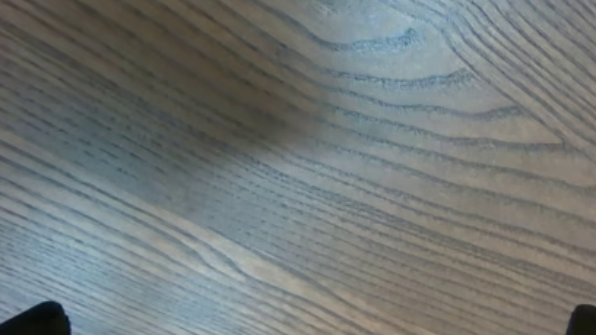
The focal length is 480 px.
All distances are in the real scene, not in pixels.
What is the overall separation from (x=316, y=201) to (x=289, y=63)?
0.06m

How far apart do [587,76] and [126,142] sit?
0.21 meters

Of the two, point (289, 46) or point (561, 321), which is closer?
point (289, 46)

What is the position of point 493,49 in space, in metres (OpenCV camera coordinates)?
(0.084, -0.051, 0.201)

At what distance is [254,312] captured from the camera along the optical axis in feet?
0.79

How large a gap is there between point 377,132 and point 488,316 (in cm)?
13.0

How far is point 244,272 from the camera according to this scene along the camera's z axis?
0.757 ft

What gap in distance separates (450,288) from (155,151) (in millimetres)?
164

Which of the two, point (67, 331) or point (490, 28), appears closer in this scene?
point (67, 331)

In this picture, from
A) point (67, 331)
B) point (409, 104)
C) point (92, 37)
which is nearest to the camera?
point (67, 331)

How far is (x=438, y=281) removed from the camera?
24.6 cm

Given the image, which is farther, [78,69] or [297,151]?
[297,151]

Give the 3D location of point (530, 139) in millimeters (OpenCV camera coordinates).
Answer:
(110, -13, 220)

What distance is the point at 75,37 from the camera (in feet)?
0.60

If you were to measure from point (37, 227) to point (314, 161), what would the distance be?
0.12 metres

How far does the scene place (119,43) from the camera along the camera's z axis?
0.606 feet

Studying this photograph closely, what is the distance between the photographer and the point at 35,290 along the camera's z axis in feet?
0.73

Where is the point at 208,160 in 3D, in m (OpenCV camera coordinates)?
(-0.039, -0.003, 0.207)

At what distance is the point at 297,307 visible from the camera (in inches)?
9.54

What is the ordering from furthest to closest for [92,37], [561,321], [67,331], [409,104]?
[561,321], [409,104], [92,37], [67,331]

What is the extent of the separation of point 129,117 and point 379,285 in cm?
14.5

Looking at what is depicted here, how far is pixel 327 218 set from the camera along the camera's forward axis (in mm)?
224

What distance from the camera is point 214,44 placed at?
0.19 m
